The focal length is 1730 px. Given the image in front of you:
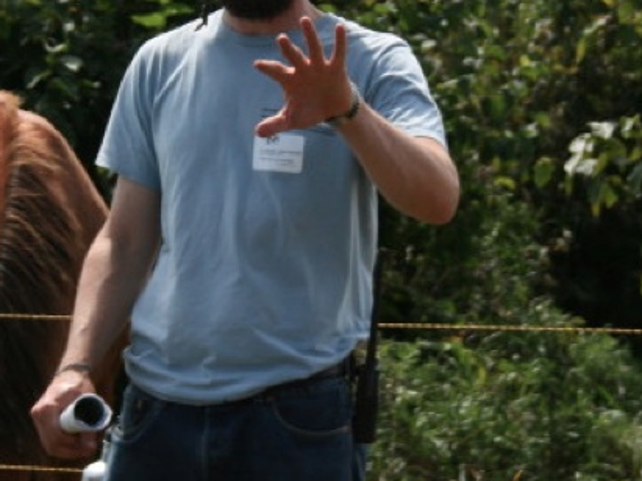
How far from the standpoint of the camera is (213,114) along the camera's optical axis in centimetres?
313

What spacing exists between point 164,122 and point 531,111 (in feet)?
21.6

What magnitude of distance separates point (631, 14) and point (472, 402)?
150 centimetres

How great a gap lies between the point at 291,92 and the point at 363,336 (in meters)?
0.59

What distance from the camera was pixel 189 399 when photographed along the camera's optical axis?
301 centimetres

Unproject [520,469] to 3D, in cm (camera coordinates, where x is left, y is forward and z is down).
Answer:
(-68, 611, 78)

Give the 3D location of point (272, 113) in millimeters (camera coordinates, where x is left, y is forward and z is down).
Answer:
(86, 3101, -228)

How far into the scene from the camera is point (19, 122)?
5.10m

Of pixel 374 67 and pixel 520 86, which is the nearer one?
pixel 374 67

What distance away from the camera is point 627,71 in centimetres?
903

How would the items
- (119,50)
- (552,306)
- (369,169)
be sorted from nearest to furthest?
(369,169) → (119,50) → (552,306)

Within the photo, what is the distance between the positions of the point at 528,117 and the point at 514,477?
3415 mm

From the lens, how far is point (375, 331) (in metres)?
3.16

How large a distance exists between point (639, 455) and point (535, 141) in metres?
2.16

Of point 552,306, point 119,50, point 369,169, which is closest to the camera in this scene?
point 369,169

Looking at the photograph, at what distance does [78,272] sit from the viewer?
190 inches

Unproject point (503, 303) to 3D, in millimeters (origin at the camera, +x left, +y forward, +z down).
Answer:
(-785, 7617, 270)

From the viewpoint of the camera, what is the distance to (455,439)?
628 cm

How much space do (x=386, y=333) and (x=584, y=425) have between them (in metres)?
0.95

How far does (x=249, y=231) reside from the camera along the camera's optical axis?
120 inches

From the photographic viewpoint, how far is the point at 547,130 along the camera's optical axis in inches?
377

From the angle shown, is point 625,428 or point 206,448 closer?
point 206,448
